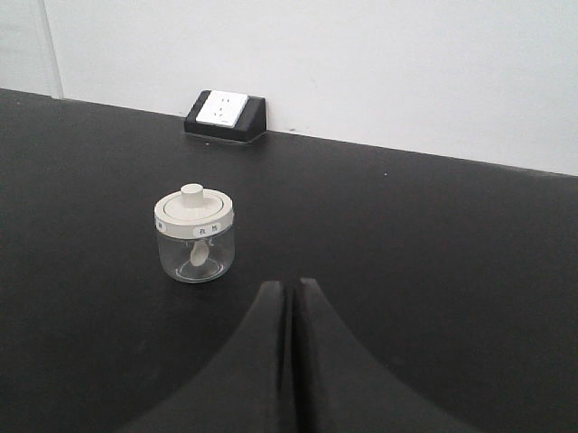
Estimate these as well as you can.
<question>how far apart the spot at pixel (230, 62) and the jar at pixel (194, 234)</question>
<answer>approx. 22.3 inches</answer>
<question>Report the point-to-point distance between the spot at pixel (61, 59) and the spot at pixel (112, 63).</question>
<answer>approx. 6.0 inches</answer>
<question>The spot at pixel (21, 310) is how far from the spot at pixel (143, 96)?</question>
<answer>approx. 27.2 inches</answer>
